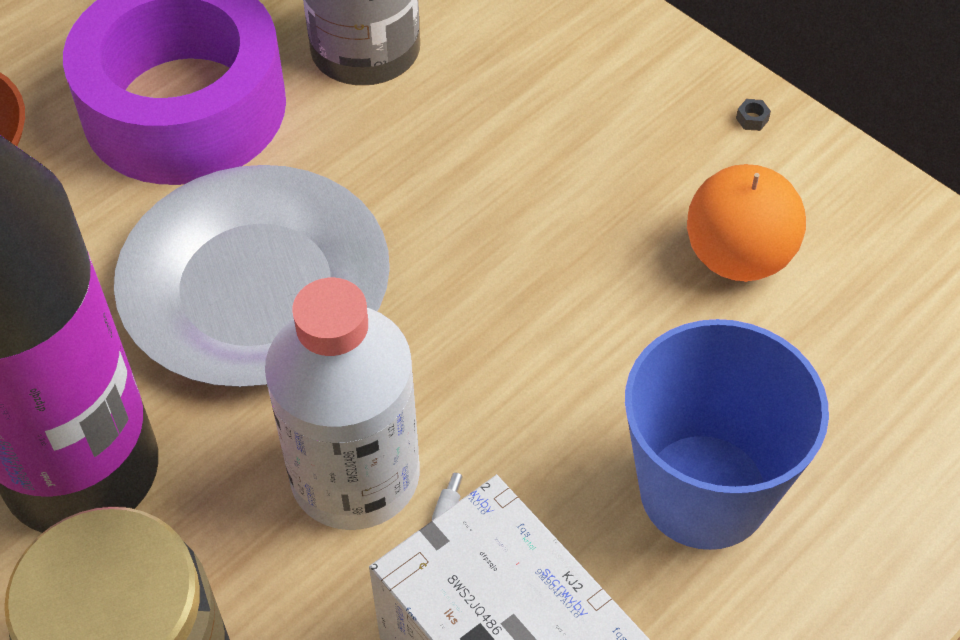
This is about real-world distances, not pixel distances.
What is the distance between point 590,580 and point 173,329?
268mm

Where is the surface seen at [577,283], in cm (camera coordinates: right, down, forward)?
(5.1, -1.9, 78.1)

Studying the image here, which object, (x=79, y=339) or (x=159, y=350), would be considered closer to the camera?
(x=79, y=339)

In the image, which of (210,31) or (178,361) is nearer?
(178,361)

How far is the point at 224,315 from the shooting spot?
76.6 cm

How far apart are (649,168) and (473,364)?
0.526 feet

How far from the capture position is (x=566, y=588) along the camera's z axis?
0.601m

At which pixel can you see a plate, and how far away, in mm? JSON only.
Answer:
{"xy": [240, 266], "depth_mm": 783}

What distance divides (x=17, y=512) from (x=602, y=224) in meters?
0.331

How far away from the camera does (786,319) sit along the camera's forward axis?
2.517 ft

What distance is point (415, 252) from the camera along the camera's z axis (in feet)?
2.601

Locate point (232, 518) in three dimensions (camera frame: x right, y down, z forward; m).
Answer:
(-0.116, 0.093, 0.705)

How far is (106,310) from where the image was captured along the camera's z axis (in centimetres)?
62.6

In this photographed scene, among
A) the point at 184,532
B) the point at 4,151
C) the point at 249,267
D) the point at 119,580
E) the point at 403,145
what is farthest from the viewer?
the point at 403,145

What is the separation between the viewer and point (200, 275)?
780 millimetres

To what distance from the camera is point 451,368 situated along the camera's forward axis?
0.751m

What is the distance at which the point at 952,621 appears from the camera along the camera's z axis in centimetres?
67.3

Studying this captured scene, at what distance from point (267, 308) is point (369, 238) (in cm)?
6.4
